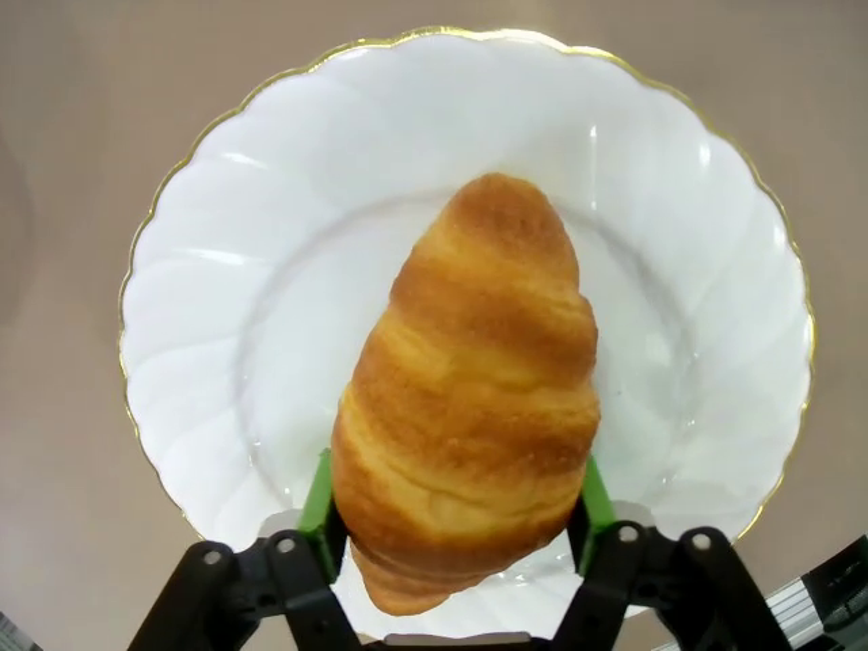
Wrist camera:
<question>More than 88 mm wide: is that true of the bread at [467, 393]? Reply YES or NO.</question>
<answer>NO</answer>
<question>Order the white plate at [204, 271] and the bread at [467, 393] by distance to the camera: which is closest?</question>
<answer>the bread</answer>
